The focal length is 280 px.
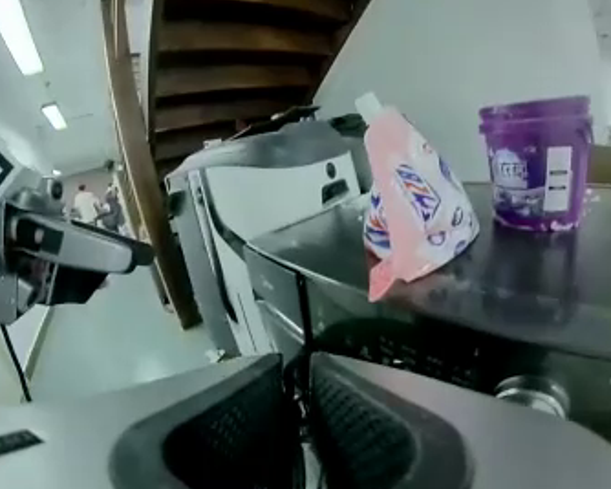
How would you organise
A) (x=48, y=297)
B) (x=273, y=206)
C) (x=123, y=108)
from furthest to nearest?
1. (x=123, y=108)
2. (x=273, y=206)
3. (x=48, y=297)

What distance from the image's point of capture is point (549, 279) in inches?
8.29

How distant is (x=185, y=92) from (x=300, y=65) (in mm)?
864

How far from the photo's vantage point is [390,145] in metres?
0.241

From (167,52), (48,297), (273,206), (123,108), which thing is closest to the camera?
(48,297)

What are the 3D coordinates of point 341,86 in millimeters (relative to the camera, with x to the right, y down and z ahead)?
(243, -1052, 1677)

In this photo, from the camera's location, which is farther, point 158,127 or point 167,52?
point 158,127

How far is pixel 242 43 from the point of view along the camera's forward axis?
48.09 inches

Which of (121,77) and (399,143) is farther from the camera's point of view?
(121,77)

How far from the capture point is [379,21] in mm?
1291

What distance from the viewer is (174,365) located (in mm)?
1417

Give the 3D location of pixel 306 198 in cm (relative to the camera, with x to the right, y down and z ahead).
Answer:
(0.3, -12.8, 76.6)

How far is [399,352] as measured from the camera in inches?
9.92

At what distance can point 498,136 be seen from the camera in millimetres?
308

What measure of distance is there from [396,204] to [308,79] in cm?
193.9

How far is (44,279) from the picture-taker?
0.202 metres

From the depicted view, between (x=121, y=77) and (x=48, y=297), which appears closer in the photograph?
(x=48, y=297)

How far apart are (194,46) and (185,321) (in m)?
1.663

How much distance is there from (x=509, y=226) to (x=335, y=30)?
1793 millimetres

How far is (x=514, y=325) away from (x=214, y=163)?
0.778 metres

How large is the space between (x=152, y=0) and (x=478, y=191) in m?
1.303

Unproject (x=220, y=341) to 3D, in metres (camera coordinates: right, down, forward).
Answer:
(-0.355, 0.411, 1.111)

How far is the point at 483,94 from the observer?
1.122 metres
